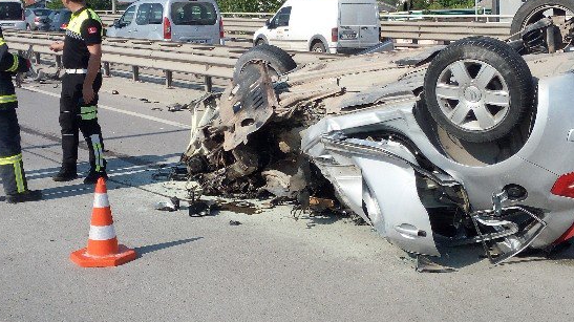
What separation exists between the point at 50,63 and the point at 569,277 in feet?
64.8

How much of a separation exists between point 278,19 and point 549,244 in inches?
649

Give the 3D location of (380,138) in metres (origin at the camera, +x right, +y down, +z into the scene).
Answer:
(0.59, -0.14, 5.29)

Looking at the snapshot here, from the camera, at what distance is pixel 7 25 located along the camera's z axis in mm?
27807

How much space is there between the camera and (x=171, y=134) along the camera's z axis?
34.3 feet

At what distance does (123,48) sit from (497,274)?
12.7 m

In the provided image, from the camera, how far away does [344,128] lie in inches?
212

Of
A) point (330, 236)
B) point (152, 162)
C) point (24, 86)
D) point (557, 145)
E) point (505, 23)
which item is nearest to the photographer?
point (557, 145)

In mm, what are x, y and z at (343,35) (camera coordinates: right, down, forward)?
(1338, -2976, 19690)

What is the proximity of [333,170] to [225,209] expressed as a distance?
5.08 feet

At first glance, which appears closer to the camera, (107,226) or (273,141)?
(107,226)

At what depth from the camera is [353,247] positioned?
18.6 ft

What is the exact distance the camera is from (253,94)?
6505 mm

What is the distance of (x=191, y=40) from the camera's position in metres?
19.0

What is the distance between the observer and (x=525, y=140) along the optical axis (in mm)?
4889

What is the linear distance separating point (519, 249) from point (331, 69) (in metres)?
2.53

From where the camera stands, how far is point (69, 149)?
7.92 metres

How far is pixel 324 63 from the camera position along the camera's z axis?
7.39m

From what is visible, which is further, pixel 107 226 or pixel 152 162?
pixel 152 162

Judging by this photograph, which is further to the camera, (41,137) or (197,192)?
(41,137)

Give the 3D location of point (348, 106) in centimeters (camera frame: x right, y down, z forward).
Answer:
(42, -37, 560)

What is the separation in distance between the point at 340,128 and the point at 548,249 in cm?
153

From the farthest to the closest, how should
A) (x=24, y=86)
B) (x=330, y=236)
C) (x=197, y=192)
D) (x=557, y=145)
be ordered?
(x=24, y=86)
(x=197, y=192)
(x=330, y=236)
(x=557, y=145)
